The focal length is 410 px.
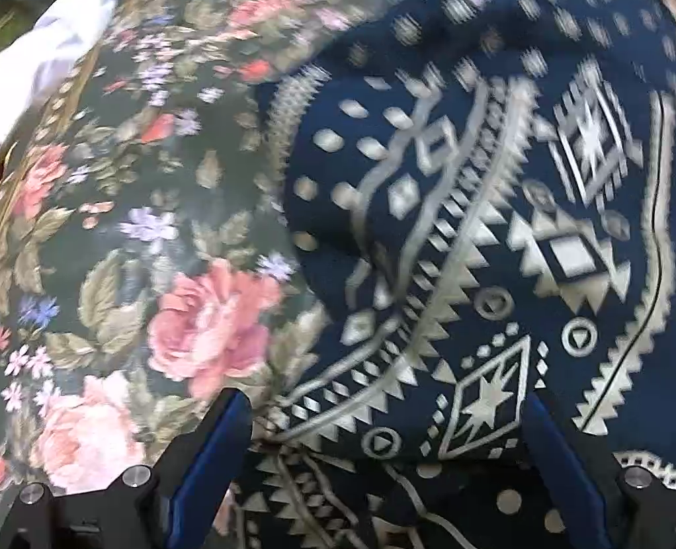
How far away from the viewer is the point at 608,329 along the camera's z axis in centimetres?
10.8

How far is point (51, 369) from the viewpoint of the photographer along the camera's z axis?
0.15m

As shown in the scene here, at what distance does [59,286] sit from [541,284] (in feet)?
0.69

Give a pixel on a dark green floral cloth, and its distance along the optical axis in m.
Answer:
[121, 258], 0.176 m

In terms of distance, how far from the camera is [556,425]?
0.08 m

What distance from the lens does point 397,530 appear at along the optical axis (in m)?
0.11

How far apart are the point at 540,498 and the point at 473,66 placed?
167mm

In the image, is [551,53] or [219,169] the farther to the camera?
[219,169]

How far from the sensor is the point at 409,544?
10.4cm

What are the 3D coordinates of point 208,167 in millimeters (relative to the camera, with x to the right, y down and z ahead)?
(-66, -53, 192)

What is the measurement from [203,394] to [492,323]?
0.369 ft

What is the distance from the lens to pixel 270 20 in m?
0.25

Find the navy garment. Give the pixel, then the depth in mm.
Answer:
(452, 271), 126 mm

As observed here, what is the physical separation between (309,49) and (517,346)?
16.8 centimetres

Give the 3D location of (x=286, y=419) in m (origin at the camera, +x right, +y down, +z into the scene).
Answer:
(-0.020, 0.052, 0.140)

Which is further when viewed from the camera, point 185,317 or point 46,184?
point 46,184

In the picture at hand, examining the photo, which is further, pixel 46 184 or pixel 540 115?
pixel 46 184

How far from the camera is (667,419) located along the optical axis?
0.295 feet

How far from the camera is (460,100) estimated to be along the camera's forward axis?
147mm
